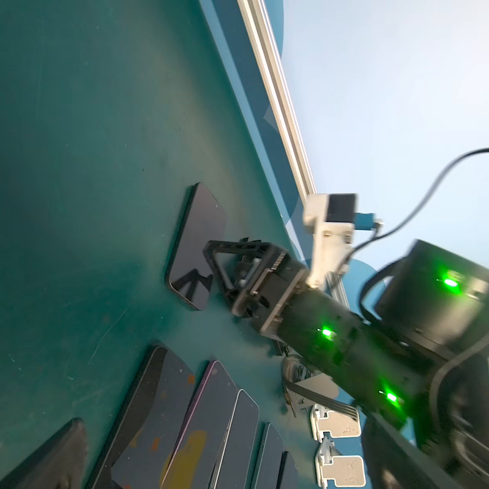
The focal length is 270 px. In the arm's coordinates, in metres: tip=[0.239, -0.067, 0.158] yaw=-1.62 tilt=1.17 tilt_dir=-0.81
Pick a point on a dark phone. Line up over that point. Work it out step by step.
Dark phone: pixel (188, 276)
Spot straight below the gripper: (24, 383)
Offset right in the image ≈ 0.144 m
Offset up in the image ≈ 0.087 m
Image right, in the arm's axes = (cos(yaw), sin(yaw)) = (cos(-1.62), sin(-1.62)) = (-0.049, -0.999)
Image up, in the arm's axes = (-sin(yaw), cos(yaw)) = (0.999, -0.049)
Move = offset right × image right + offset up × image up = 0.144 × (-0.049, -0.999) + 0.087 × (0.999, -0.049) = (0.080, -0.148) m
New position = tip + move = (0.239, -0.067) + (0.080, -0.148) = (0.319, -0.215) m
Distance to move = √(0.080² + (-0.148)²) = 0.168 m
Already lined up (within 0.02 m)? 0.168 ≥ 0.02, so no
